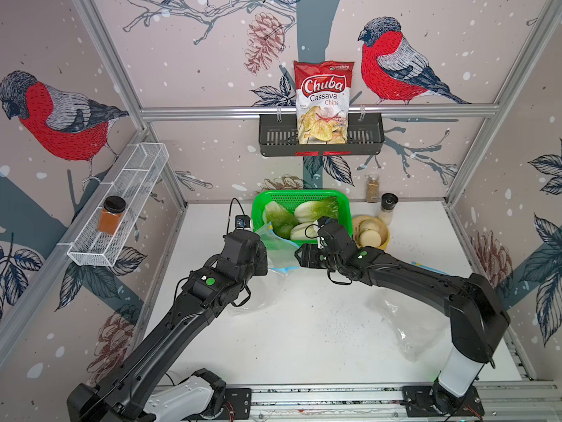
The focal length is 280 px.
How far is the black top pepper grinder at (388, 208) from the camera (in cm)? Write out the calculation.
Opposite edges: (386, 224), (390, 192)
Real size ~ 12.6 cm
Size in pixels = sqrt((390 - 386)**2 + (224 - 192)**2) = 32 px
Depth = focal length * real size / size in pixels = 280 * 12.6 / 32 = 110.2 cm
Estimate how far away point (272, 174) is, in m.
1.197
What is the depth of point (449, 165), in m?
1.183
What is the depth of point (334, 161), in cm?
116.5
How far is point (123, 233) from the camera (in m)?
0.732
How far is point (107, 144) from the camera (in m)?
0.830
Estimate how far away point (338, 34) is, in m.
0.818
